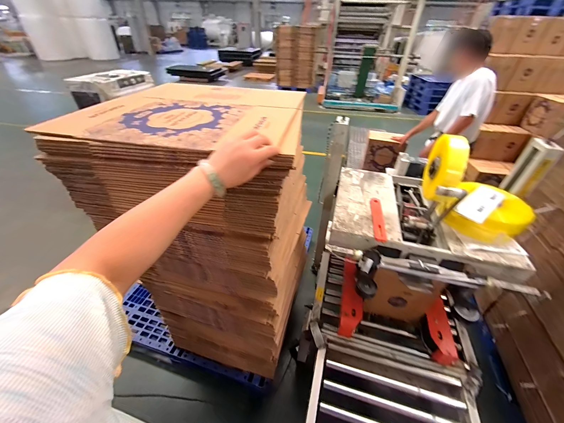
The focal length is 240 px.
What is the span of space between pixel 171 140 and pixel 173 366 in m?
1.48

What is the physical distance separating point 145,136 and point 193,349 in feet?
4.08

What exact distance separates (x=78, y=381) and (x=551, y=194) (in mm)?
1917

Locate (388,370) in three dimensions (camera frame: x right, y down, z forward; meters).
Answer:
(0.495, 0.741, 1.109)

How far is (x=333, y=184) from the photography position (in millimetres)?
1220

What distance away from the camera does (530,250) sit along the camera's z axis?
132.0 centimetres

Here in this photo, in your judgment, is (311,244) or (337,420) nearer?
(337,420)

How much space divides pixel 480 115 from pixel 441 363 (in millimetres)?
1640

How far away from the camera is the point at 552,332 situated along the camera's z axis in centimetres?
112.2

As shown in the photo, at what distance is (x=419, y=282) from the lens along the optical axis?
90.6 centimetres

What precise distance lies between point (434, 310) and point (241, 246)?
966 millimetres

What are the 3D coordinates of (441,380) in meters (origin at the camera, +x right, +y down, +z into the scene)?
(0.665, 0.705, 0.988)

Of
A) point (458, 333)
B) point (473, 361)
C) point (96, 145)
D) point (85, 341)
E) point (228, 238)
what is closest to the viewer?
point (85, 341)

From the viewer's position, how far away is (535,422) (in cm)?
114.9

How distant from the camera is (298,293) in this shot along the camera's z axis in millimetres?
1969

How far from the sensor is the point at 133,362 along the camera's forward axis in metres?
1.49

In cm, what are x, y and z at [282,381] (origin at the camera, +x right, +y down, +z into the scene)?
(0.5, 100.5, 140.7)

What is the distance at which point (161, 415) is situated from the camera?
124.7 cm

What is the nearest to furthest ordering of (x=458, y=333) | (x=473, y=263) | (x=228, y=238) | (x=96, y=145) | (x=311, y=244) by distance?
(x=96, y=145), (x=228, y=238), (x=473, y=263), (x=458, y=333), (x=311, y=244)

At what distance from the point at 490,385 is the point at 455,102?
193.7cm

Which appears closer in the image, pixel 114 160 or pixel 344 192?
pixel 114 160

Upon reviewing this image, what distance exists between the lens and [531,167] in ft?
3.09

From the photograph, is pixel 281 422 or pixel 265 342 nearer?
pixel 265 342
